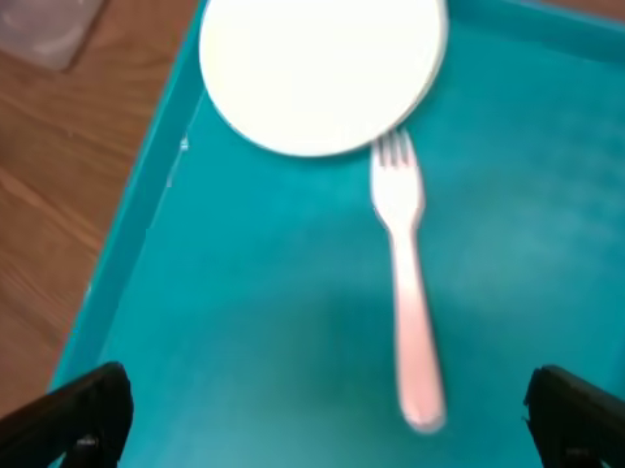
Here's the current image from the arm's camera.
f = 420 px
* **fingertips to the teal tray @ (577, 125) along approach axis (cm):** 15.6
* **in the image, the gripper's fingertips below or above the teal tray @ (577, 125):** below
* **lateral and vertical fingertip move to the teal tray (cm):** right: 13.1, then up: 3.0
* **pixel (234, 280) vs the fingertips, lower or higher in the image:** higher
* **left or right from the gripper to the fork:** right
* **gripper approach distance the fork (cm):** 14.5
